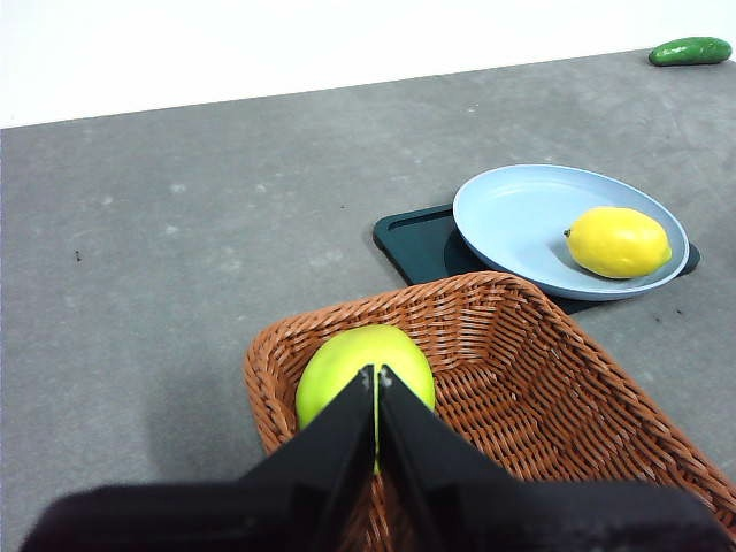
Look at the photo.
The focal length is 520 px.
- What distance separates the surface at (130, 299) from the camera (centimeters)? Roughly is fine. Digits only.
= 41
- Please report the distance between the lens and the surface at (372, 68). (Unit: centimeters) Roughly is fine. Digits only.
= 76
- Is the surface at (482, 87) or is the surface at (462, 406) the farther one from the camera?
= surface at (482, 87)
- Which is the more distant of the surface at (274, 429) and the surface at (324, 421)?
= surface at (274, 429)
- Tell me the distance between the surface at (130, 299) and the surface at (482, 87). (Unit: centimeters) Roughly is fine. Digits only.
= 60
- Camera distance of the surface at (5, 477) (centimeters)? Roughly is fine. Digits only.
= 30
